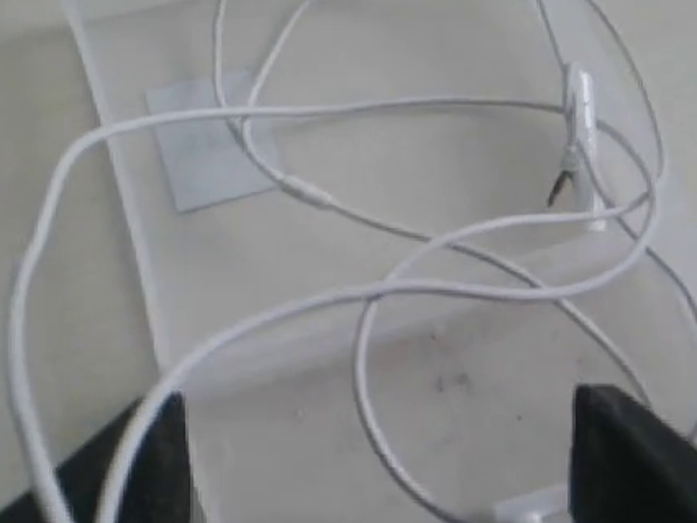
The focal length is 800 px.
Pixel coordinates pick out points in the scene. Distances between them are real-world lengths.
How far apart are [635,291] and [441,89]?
0.06 metres

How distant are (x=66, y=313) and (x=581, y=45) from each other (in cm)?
13.2

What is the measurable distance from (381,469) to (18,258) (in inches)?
3.34

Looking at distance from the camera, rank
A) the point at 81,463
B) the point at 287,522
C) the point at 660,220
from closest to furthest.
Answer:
the point at 81,463 < the point at 287,522 < the point at 660,220

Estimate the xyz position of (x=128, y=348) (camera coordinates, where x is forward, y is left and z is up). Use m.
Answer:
(0.163, 0.044, -0.017)

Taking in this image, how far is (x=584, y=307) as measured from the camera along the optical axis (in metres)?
0.17

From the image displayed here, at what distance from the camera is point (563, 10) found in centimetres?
19.6

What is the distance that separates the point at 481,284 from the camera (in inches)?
6.73

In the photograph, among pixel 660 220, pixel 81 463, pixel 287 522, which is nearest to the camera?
pixel 81 463

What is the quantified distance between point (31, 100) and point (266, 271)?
6.5cm

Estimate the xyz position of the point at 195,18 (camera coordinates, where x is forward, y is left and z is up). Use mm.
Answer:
(189, 36, 57)

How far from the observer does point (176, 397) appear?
11.6 centimetres

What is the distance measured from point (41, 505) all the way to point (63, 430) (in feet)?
0.24

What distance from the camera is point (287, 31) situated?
0.19 metres

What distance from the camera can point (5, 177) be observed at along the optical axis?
0.17m

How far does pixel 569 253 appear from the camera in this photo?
17.5cm

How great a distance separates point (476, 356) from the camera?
166mm

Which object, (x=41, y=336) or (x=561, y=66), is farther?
(x=561, y=66)

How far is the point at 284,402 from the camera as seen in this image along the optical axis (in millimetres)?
161

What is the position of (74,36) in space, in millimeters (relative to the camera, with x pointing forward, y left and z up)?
(185, 62, 51)

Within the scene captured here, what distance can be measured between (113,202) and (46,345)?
0.106ft

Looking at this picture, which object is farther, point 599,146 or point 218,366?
point 599,146
